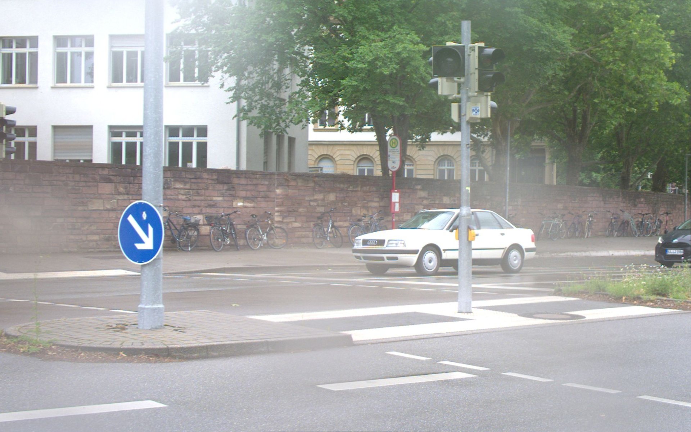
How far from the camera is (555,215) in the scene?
154 ft

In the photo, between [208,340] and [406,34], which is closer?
[208,340]

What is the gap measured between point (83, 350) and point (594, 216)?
44619mm

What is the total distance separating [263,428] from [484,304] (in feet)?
27.9

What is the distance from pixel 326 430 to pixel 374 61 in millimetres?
27911

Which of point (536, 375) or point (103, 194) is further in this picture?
point (103, 194)

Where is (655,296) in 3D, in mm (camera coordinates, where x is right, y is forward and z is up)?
(4170, 16471, -1120)

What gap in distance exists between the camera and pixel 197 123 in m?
47.0

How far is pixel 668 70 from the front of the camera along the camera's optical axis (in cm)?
4241

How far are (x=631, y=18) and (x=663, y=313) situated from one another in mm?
28197

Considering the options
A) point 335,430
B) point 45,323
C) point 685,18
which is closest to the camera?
point 335,430

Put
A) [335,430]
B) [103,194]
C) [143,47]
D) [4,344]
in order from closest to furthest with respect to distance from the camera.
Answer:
1. [335,430]
2. [4,344]
3. [103,194]
4. [143,47]

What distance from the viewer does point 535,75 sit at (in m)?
38.5

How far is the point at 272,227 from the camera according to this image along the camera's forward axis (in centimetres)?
3568

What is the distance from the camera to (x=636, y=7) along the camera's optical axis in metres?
42.4

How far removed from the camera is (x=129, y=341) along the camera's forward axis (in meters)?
10.9

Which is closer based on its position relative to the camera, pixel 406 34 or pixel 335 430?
pixel 335 430

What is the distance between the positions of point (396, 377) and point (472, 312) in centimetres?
468

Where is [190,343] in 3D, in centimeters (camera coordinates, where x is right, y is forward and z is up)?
(-132, 1069, -114)

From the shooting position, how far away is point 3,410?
26.0 ft

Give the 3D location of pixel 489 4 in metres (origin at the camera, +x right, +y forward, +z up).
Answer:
(4.95, 41.80, 6.96)

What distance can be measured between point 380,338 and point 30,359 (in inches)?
143

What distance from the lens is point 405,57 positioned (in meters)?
35.2
